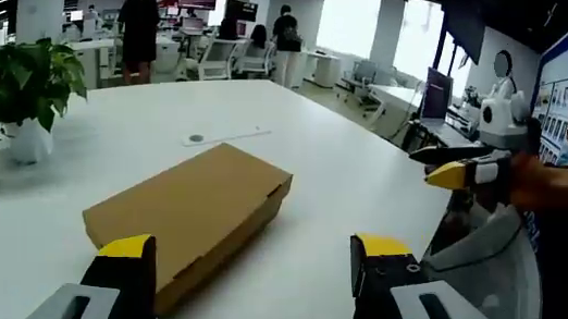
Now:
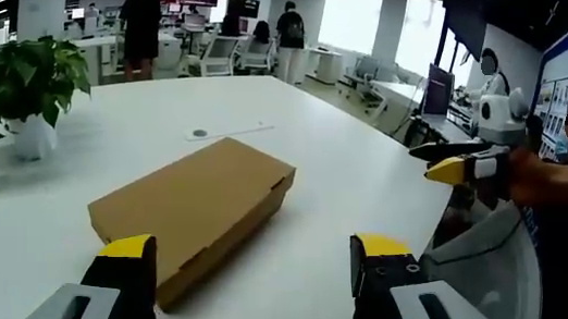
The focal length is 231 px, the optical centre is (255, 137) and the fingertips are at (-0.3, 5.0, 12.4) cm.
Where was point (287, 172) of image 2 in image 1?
[284, 179]
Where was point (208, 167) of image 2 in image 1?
[204, 173]
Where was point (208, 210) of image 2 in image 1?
[203, 218]
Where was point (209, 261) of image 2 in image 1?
[203, 271]
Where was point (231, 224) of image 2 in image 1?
[228, 231]
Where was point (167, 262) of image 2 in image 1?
[163, 270]
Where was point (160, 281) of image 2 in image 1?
[158, 285]
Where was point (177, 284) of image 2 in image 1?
[172, 293]
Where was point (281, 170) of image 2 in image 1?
[277, 177]
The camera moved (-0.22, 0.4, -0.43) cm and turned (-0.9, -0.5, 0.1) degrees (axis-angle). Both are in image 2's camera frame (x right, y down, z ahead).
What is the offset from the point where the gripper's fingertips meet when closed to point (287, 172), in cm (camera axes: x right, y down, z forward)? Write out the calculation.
In image 1: (284, 179)
Lens distortion: small
Without the rotation = (284, 179) rotated by (0.9, 0.5, -0.1) degrees = (286, 175)
Shift in y = 175 − 172 = 3 px, too small to triangulate
Estimated depth ≈ 37.6 cm
Right of the camera ≈ 5.4 cm
Down from the camera ≈ 5.7 cm
Offset = (right, down, depth) − fingertips = (5.4, 5.7, 37.6) − (-0.3, 5.0, 12.4) = (5.7, 0.7, 25.2) cm
Would the fingertips close on that exact spot? no
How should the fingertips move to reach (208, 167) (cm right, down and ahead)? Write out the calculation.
In image 1: (204, 173)
Lens distortion: small
Without the rotation = (204, 173) rotated by (0.9, 0.5, -0.1) degrees = (206, 169)
Shift in x = 206 − 208 = -2 px, too small to triangulate
Estimated depth ≈ 36.1 cm
Right of the camera ≈ -7.5 cm
Down from the camera ≈ 4.7 cm
Offset = (right, down, depth) − fingertips = (-7.5, 4.7, 36.1) − (-0.3, 5.0, 12.4) = (-7.2, -0.3, 23.7) cm
Would the fingertips close on that exact spot? no
